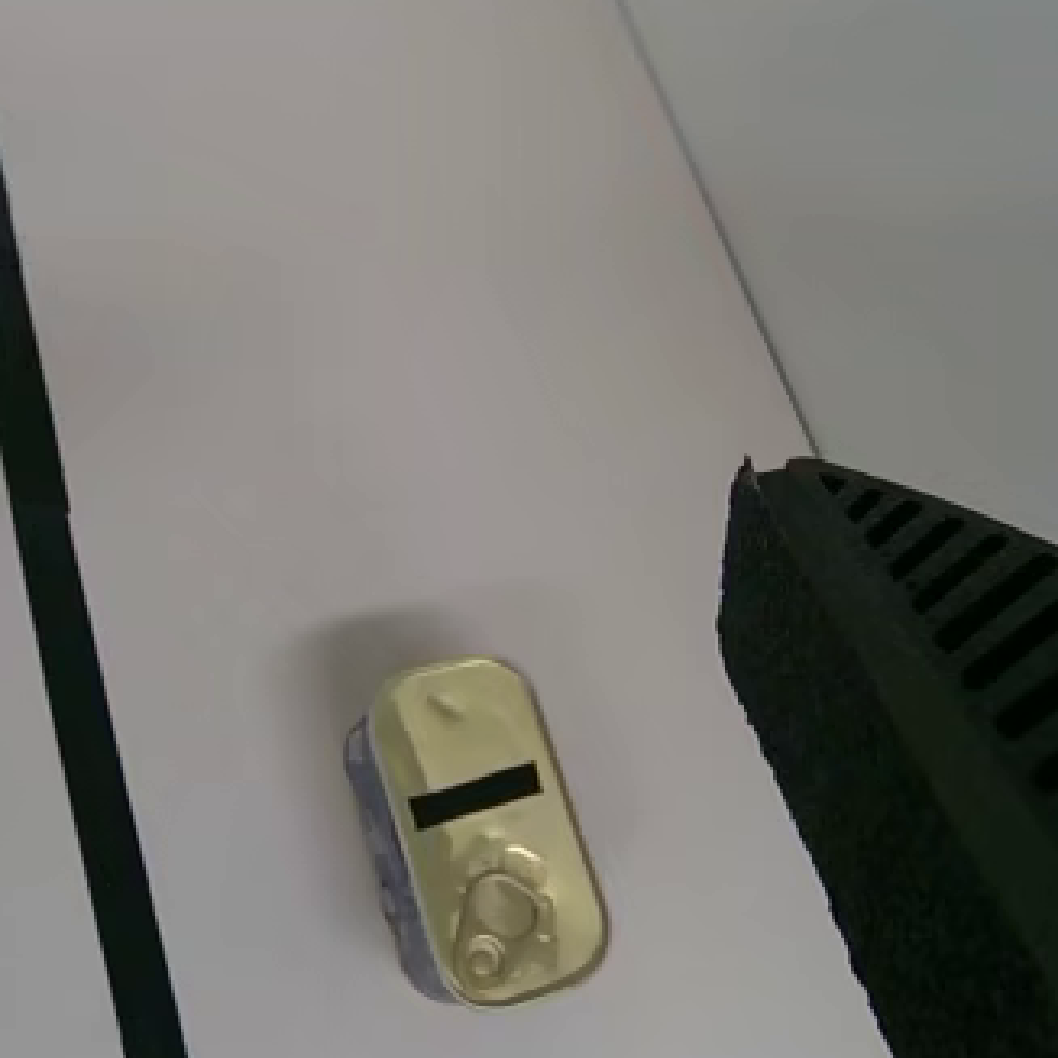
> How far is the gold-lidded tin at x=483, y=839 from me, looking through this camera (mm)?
~383 millimeters
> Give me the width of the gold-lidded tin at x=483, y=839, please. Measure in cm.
~6.4 centimeters
